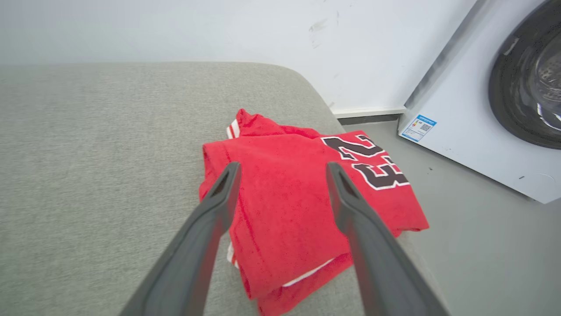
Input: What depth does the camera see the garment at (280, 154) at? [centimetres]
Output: 21.9
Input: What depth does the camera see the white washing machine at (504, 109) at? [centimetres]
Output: 63.4
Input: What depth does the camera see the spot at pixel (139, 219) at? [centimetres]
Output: 18.0
